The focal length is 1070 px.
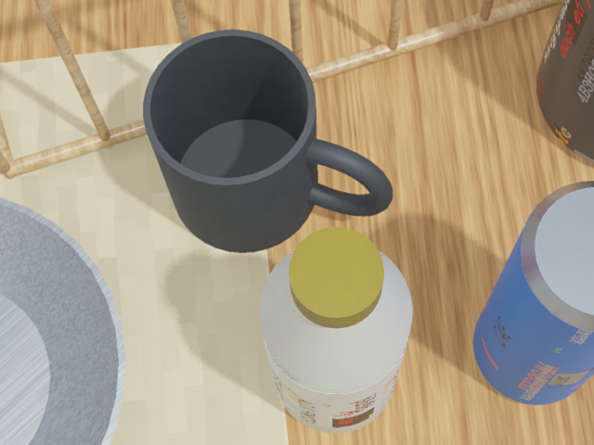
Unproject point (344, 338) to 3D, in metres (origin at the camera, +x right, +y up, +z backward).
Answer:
(0.016, -0.038, -0.349)

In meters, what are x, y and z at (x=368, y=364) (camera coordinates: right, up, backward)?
(0.024, -0.048, -0.362)

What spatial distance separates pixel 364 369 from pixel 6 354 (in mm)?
187

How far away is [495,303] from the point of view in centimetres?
40.5

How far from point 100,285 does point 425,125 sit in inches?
6.74

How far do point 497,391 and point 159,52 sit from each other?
0.231 meters

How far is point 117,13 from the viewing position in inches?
21.16

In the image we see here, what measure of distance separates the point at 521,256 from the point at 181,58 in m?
0.170

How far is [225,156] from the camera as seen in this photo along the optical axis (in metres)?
0.504

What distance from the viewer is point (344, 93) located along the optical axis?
0.518m

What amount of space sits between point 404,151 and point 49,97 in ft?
0.571

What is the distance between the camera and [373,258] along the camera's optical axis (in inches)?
13.20

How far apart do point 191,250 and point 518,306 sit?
0.580 ft

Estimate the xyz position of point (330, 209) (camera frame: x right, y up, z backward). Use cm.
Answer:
(1.5, 0.6, -47.5)

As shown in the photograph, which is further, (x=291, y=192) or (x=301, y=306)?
(x=291, y=192)

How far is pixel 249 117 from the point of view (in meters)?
0.508

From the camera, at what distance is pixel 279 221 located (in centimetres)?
46.6

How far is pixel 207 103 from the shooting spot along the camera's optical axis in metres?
0.485

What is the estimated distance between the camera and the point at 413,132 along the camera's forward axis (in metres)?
0.510
